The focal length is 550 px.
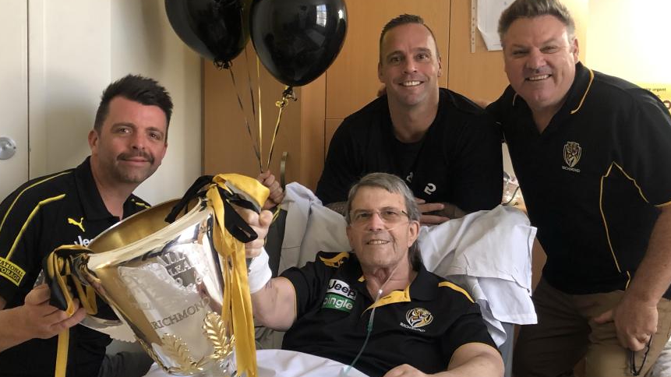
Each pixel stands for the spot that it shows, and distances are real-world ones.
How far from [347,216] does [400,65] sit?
0.66m

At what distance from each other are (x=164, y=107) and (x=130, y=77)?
126 millimetres

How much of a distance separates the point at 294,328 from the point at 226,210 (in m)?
0.60

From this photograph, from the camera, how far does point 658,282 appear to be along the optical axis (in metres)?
1.60

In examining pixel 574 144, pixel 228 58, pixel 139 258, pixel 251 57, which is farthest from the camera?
pixel 251 57

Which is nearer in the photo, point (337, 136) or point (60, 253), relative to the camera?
point (60, 253)

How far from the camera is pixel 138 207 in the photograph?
1.69 metres

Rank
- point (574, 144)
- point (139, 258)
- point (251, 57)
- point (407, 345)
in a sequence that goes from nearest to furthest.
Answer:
point (139, 258)
point (407, 345)
point (574, 144)
point (251, 57)

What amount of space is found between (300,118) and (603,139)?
4.19 feet

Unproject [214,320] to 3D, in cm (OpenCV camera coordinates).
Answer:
(-22, 25, 103)

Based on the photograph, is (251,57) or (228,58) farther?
(251,57)

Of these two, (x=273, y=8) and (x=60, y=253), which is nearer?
(x=60, y=253)

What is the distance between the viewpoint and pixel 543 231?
1918mm

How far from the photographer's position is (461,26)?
246 centimetres

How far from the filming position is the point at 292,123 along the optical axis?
2.49m

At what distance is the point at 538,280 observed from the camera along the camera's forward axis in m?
2.46

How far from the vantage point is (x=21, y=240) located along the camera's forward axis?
142 centimetres

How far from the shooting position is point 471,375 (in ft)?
4.06

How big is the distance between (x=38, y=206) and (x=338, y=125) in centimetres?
147

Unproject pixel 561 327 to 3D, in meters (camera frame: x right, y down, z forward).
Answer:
(0.84, 0.51, 2.01)

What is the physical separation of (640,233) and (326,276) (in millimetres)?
1015

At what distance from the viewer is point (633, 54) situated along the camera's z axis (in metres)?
2.98

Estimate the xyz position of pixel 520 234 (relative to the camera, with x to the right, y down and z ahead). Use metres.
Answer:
(0.57, 0.14, 1.68)
